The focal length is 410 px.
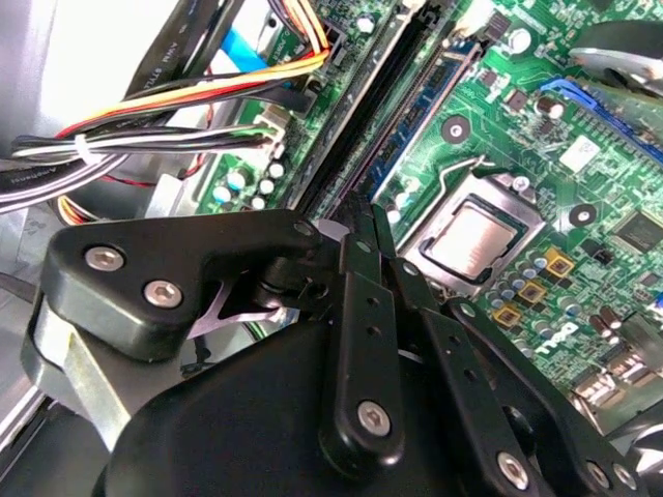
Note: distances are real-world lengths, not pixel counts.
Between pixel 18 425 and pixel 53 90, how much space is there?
14.5 centimetres

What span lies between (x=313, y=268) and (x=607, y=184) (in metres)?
0.149

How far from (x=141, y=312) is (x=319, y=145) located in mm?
110

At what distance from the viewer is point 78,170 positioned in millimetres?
133

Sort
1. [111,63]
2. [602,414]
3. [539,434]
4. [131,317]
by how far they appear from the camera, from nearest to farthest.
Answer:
[131,317], [539,434], [111,63], [602,414]

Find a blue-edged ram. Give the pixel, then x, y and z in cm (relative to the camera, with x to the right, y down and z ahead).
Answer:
[420,118], at (3.7, -5.2, 16.8)

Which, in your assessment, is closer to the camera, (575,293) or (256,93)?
(256,93)

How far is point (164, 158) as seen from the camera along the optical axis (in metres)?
0.198

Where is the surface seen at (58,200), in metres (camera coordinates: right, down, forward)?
(-0.107, -0.018, 0.160)

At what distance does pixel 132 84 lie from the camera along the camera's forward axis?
120mm

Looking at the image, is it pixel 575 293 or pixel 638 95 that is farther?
pixel 575 293

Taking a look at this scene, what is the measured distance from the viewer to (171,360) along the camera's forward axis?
0.075 m

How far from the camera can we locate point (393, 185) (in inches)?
7.30

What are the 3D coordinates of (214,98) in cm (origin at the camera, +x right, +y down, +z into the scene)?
(-3.5, -4.4, 12.3)

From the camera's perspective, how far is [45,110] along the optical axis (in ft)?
0.625

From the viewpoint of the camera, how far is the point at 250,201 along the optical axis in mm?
183

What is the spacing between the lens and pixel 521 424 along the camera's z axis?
0.094 meters

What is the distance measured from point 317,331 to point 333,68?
0.112 metres
